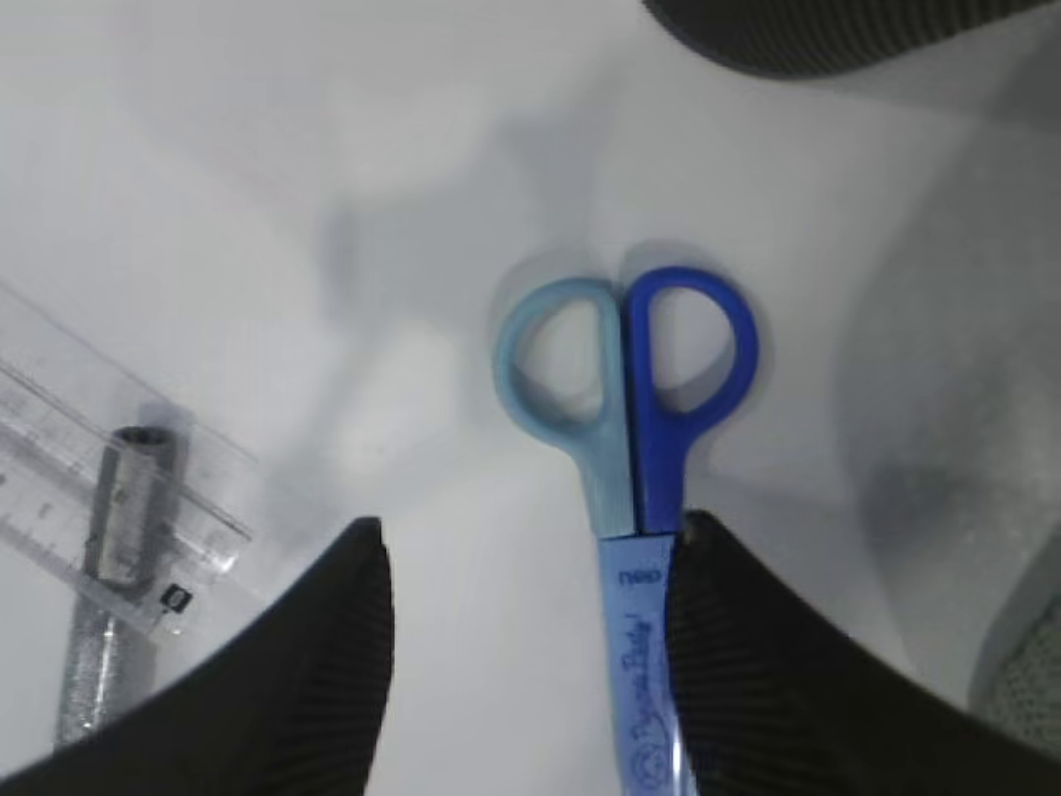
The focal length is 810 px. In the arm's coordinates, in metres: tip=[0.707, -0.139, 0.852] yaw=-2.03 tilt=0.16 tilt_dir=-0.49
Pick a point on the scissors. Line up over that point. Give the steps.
Scissors: pixel (629, 417)
Going straight down, the gripper lands at: (520, 431)
Offset right in the image ≈ 0.022 m
Offset up in the image ≈ 0.002 m
Image right, in the arm's axes = (cos(yaw), sin(yaw)) = (cos(-2.03), sin(-2.03)) = (-0.443, -0.896)
Image up, in the arm's axes = (-sin(yaw), cos(yaw)) = (0.896, -0.443)
Move = offset right * image right + offset up * image up = 0.022 * (-0.443, -0.896) + 0.002 * (0.896, -0.443) = (-0.008, -0.021) m
Target = tip + move = (0.707, -0.139) + (-0.008, -0.021) = (0.699, -0.160) m
Distance to move = sqrt((-0.008)^2 + (-0.021)^2) = 0.022 m
Lined up to begin with (within 0.02 m)? 0.022 >= 0.02, so no
